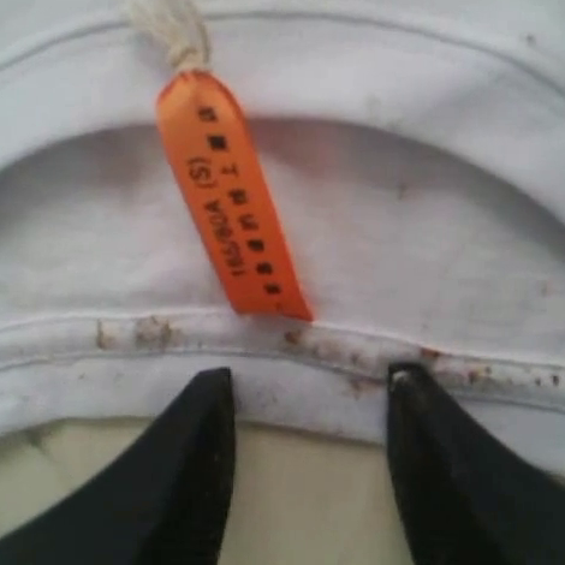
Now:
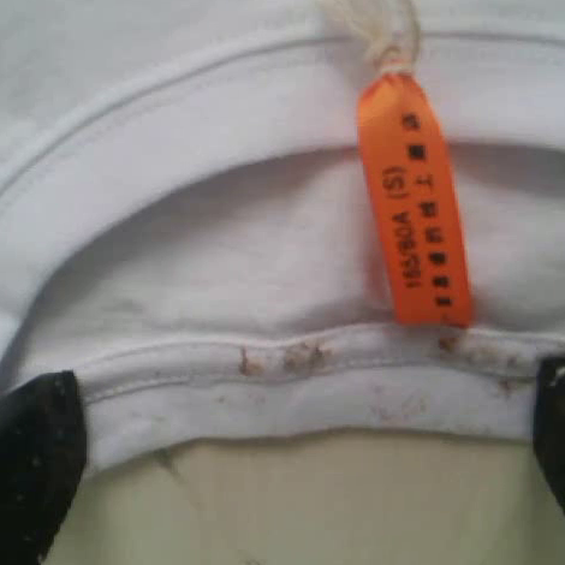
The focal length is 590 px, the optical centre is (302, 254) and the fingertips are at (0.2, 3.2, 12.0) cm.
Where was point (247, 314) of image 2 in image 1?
[100, 289]
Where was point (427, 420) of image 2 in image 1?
[281, 413]
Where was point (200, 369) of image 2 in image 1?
[61, 346]
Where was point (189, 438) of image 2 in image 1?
[54, 417]
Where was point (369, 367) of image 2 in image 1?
[221, 352]
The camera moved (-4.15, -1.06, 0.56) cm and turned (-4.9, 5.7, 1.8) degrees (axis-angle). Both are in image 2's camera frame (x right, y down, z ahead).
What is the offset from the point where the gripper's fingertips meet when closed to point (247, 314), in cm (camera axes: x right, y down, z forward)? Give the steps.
Match in image 1: (100, 289)
Lens distortion: small
Corrected for the turn = (100, 289) rotated by (4.9, -5.7, -1.8) degrees = (33, 246)
Parallax in x = 33 − 247 = -214 px
Pixels from centre = 33 − 302 = -269 px
Depth = (focal length × move right − pixels from centre × move ahead) ÷ parallax = (590 × (-4.15) − (-269) × 0.56) ÷ (-214) = (-2448.5 − (-150.64)) ÷ (-214) = -2297.86 ÷ (-214) = 10.7 cm
Right of the camera = (x − centre x) × depth ÷ focal length = (247 − 302) × 10.7 ÷ 590 = -1.0 cm
Down from the camera = (y − centre y) × depth ÷ focal length = (314 − 254) × 10.7 ÷ 590 = 1.1 cm
From the fingertips = (right, down, depth) − fingertips = (-1.0, 1.1, 10.7) − (0.2, 3.2, 12.0) = (-1.2, -2.1, -1.3) cm
Between the fingers? no
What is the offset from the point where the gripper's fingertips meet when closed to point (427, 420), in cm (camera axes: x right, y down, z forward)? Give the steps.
Match in image 1: (281, 413)
Lens distortion: small
Corrected for the turn = (281, 413) rotated by (4.9, -5.7, -1.8) degrees = (227, 362)
Parallax in x = 227 − 427 = -200 px
Pixels from centre = 227 − 302 = -75 px
Depth = (focal length × move right − pixels from centre × move ahead) ÷ parallax = (590 × (-4.15) − (-75) × 0.56) ÷ (-200) = (-2448.5 − (-42)) ÷ (-200) = -2406.5 ÷ (-200) = 12.0 cm
Right of the camera = (x − centre x) × depth ÷ focal length = (427 − 302) × 12.0 ÷ 590 = 2.5 cm
Down from the camera = (y − centre y) × depth ÷ focal length = (420 − 254) × 12.0 ÷ 590 = 3.4 cm
From the fingertips = (right, down, depth) − fingertips = (2.5, 3.4, 12.0) − (0.2, 3.2, 12.0) = (2.3, 0.2, 0.0) cm
Between the fingers? maybe
